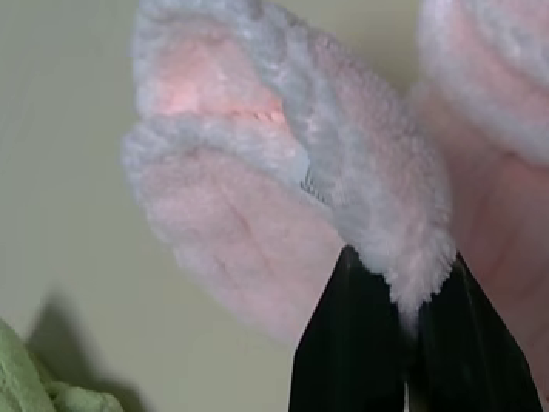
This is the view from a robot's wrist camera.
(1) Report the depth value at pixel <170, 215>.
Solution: Approximately 160mm.
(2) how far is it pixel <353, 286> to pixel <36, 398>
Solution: Approximately 211mm.
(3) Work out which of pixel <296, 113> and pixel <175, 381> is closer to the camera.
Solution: Pixel <296, 113>.
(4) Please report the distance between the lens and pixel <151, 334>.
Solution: Approximately 275mm.
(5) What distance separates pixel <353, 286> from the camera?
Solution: Approximately 93mm.
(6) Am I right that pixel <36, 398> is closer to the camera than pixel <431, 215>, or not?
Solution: Nope.
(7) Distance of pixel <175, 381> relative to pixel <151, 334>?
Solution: Approximately 25mm.
